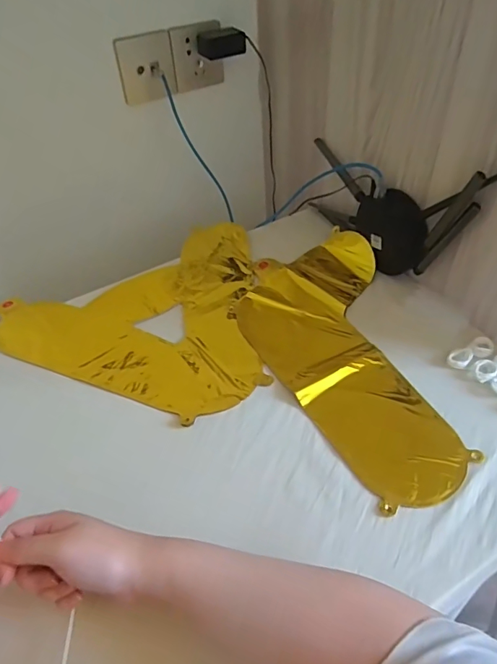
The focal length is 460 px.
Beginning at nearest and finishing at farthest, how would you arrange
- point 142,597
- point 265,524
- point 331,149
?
point 142,597, point 265,524, point 331,149

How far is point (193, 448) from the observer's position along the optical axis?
50.7 cm

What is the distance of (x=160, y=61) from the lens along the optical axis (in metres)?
0.728

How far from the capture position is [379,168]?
0.642 metres

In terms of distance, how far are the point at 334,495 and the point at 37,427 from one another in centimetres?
34.3

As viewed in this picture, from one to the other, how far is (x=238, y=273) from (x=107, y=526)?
1.391ft

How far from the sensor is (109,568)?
0.346 metres

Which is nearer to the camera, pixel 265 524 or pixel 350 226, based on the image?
pixel 265 524

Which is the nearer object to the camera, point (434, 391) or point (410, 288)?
point (434, 391)

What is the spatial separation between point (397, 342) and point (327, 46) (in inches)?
16.55

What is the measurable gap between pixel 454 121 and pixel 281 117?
0.378 metres

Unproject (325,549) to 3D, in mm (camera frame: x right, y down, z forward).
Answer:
(71, 200, 429)

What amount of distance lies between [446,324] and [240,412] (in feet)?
0.941

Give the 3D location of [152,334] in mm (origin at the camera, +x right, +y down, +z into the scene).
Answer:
(-130, 3, 633)

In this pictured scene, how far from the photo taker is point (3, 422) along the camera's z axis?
55.1 cm

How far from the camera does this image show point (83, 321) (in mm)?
654

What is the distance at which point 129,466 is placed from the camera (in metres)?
0.501

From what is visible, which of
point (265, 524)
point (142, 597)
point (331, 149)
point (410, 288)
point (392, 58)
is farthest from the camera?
point (331, 149)

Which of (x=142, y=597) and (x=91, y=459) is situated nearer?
(x=142, y=597)

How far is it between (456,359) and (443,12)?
1.216 ft

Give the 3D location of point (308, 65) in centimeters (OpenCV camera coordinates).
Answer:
(9.1, -40.0, 69.8)

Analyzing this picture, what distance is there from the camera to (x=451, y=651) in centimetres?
29.7

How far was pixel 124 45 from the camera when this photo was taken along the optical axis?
0.691m
